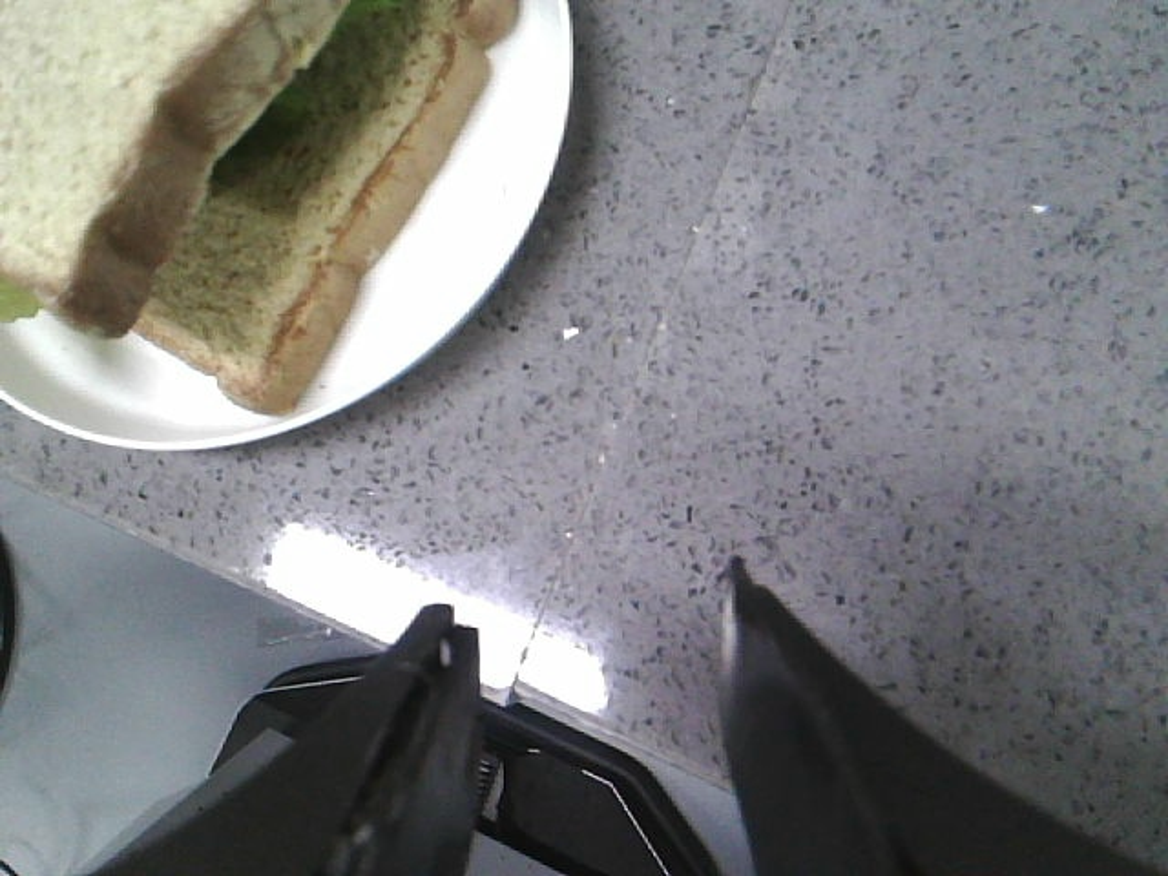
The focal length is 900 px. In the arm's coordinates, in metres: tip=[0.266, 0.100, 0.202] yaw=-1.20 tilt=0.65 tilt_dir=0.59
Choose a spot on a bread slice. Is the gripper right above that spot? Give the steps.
Bread slice: pixel (128, 95)
Where the gripper would land: (666, 664)
Error right in the picture ≈ -0.091 m
Error up in the picture ≈ 0.107 m
Picture right, in the arm's axes = (cos(yaw), sin(yaw)) = (cos(-1.20), sin(-1.20)) = (0.362, -0.932)
Picture up, in the arm's axes = (-sin(yaw), cos(yaw)) = (0.932, 0.362)
Move = error right × picture right + error up × picture up = -0.091 × (0.362, -0.932) + 0.107 × (0.932, 0.362) = (0.067, 0.124) m
New position = tip + move = (0.266, 0.100) + (0.067, 0.124) = (0.333, 0.224) m
Length of the move = √(0.067² + 0.124²) = 0.141 m
Lined up (within 0.02 m)? 0.141 ≥ 0.02, so no
